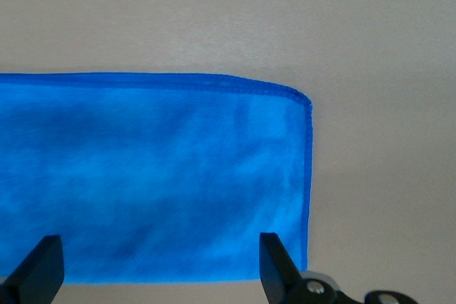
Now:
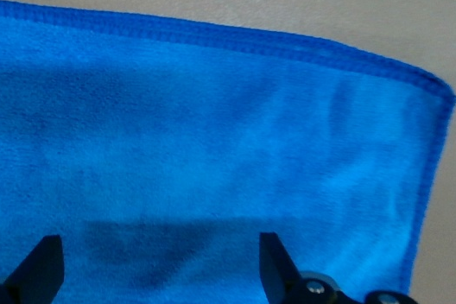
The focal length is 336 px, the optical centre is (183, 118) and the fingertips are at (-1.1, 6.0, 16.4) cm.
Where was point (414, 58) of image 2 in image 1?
[289, 79]
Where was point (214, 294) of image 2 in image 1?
[172, 255]
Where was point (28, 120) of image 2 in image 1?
[35, 148]
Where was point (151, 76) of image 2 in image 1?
[112, 111]
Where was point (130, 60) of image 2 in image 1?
[97, 102]
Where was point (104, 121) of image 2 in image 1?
[84, 144]
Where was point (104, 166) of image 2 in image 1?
[87, 174]
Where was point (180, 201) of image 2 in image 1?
[141, 193]
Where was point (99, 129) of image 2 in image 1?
[82, 150]
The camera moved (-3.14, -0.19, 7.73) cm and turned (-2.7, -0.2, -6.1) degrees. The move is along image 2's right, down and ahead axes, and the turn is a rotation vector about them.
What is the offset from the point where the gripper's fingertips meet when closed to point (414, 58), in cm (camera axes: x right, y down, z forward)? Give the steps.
Same point in image 1: (289, 79)
Lens distortion: small
With the camera's turn undone = (289, 79) rotated by (2.7, 0.2, 6.1) degrees = (295, 74)
Shift in x = 295 - 414 = -119 px
Pixels from centre = 295 - 183 = 112 px
Depth = (focal length × move right - pixels from centre × move ahead) / shift = (336 × (-3.14) - 112 × 7.73) / (-119) = (-1055.04 - 865.76) / (-119) = -1920.8 / (-119) = 16.1 cm
Right of the camera ≈ 11.2 cm
Down from the camera ≈ -3.0 cm
From the fingertips = (right, down, depth) - fingertips = (11.2, -3.0, 16.1) - (-1.1, 6.0, 16.4) = (12.3, -9.0, -0.3) cm
Between the fingers? no
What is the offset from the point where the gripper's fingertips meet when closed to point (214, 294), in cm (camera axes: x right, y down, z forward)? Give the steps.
Same point in image 1: (172, 255)
Lens distortion: small
With the camera's turn undone = (172, 255) rotated by (2.7, 0.2, 6.1) degrees = (160, 235)
Shift in y = 235 - 294 = -59 px
Pixels from centre = 235 - 118 = 117 px
Depth = (focal length × move down - pixels from centre × move ahead) / shift = (336 × (-0.19) - 117 × 7.73) / (-59) = (-63.84 - 904.41) / (-59) = -968.25 / (-59) = 16.4 cm
Right of the camera = (x - centre x) × depth / focal length = (214 - 183) × 16.4 / 336 = 1.5 cm
Down from the camera = (y - centre y) × depth / focal length = (294 - 118) × 16.4 / 336 = 8.6 cm
From the fingertips = (right, down, depth) - fingertips = (1.5, 8.6, 16.4) - (-1.1, 6.0, 16.4) = (2.6, 2.6, 0.0) cm
Between the fingers? no
